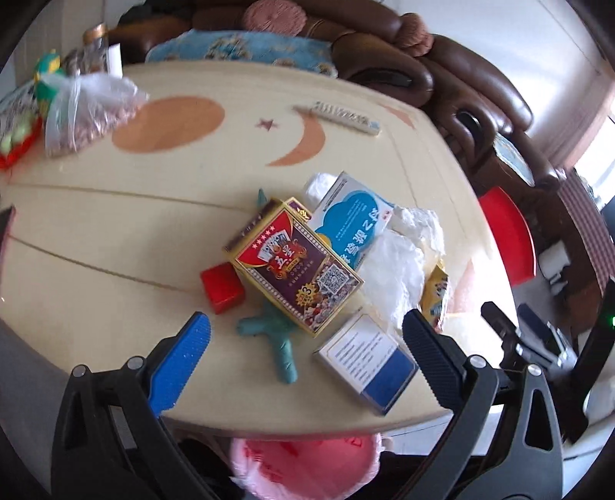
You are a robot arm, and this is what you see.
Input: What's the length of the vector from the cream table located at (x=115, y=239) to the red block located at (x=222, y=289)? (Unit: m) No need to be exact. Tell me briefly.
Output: Best guess: 0.15 m.
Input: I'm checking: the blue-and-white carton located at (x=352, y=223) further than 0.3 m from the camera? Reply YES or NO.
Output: NO
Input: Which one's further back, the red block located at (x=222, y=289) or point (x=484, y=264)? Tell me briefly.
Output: It would be point (x=484, y=264).
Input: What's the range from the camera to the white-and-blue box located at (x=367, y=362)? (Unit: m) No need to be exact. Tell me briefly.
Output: 0.18 m from the camera.
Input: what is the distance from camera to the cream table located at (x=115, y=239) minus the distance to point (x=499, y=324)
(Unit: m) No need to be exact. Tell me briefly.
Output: The cream table located at (x=115, y=239) is 0.06 m farther back.
